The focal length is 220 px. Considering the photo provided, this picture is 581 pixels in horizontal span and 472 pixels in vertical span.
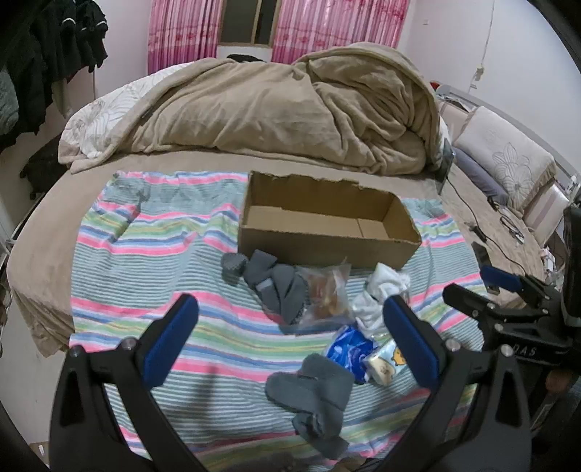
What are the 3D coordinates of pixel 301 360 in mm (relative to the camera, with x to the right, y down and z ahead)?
(15, 153, 241)

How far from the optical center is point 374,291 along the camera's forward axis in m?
0.251

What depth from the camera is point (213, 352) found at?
0.187 meters

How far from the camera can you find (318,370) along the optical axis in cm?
20.5

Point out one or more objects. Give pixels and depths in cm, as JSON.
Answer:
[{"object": "grey sock", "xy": [312, 396], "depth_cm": 19.0}]

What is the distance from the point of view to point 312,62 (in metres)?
0.575

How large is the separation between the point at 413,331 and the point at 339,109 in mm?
596

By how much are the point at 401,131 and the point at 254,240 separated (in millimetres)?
589

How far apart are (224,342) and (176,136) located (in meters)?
0.509

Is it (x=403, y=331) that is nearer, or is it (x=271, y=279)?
(x=403, y=331)

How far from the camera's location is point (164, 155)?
0.487m

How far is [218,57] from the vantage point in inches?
78.53

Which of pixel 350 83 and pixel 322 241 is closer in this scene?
pixel 322 241

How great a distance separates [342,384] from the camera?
211mm

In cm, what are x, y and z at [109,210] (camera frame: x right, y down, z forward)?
(-29.5, -4.1, 27.6)

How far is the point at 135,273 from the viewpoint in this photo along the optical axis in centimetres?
25.2

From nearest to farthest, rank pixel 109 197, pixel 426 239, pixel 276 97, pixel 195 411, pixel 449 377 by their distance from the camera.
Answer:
1. pixel 449 377
2. pixel 195 411
3. pixel 109 197
4. pixel 426 239
5. pixel 276 97

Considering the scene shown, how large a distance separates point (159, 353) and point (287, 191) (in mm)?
313
